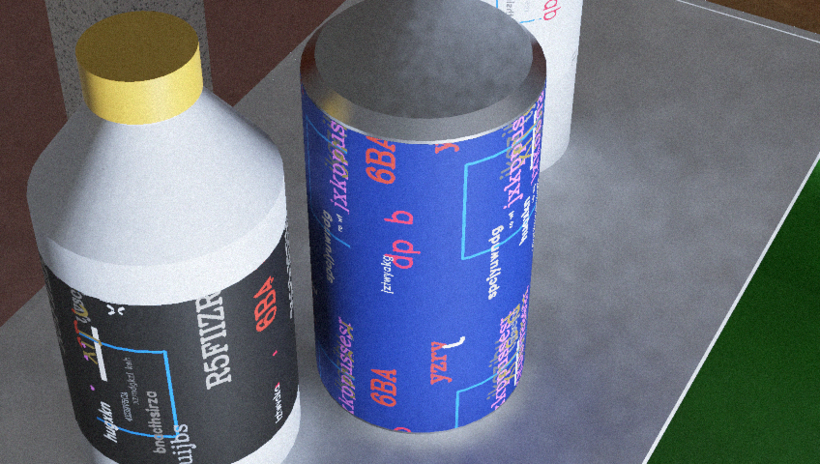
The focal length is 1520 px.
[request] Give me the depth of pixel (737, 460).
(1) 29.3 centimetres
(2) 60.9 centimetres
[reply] (2) 60.9 centimetres
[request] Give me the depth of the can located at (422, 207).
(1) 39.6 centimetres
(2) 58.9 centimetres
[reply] (1) 39.6 centimetres
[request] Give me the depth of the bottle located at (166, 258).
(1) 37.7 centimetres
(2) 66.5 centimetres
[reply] (1) 37.7 centimetres
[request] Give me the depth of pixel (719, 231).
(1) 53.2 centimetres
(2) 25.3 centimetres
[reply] (1) 53.2 centimetres
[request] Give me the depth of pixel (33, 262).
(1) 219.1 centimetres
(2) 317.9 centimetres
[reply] (1) 219.1 centimetres
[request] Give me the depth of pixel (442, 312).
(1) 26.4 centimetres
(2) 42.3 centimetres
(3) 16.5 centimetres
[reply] (2) 42.3 centimetres
